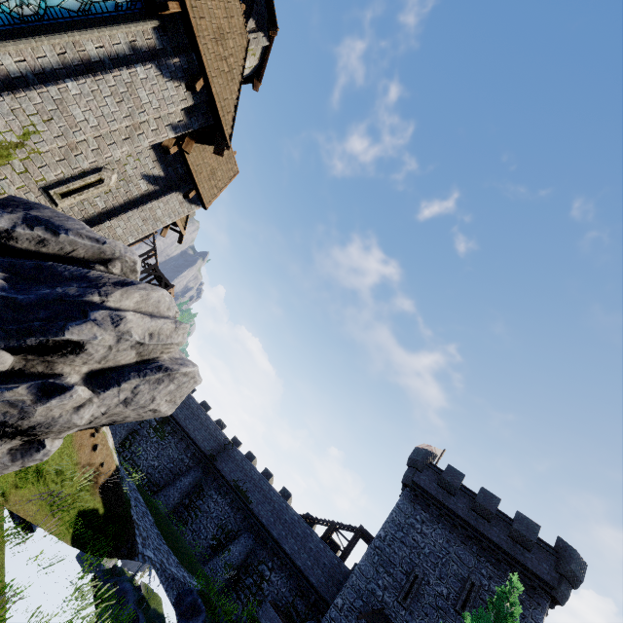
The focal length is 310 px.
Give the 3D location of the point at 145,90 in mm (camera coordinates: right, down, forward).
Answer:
(-3857, -5146, 7238)

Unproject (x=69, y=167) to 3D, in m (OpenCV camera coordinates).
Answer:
(-5.39, -3.20, 6.95)

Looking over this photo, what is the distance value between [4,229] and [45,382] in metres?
3.14

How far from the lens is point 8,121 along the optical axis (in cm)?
589

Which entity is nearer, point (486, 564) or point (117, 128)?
point (117, 128)

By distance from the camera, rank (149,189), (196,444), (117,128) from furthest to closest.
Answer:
(196,444), (149,189), (117,128)

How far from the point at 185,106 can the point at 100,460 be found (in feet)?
41.1

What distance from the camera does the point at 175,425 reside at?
31.6 metres

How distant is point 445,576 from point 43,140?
29226mm

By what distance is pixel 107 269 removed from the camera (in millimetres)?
7520

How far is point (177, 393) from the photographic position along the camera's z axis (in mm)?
8484

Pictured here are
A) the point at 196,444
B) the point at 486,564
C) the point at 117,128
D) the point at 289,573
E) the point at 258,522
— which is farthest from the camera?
the point at 196,444

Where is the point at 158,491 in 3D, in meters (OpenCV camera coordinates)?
(-14.75, 17.28, 29.97)

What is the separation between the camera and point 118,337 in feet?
21.2

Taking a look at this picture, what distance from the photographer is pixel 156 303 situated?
311 inches

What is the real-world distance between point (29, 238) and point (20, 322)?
2.04m

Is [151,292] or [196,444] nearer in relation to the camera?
[151,292]

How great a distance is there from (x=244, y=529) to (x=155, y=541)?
14822 millimetres

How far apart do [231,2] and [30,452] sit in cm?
1285

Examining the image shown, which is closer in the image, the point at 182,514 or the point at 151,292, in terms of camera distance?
the point at 151,292

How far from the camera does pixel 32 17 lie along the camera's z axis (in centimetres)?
588

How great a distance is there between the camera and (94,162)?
7.24 metres

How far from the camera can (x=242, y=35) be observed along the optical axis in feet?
32.1
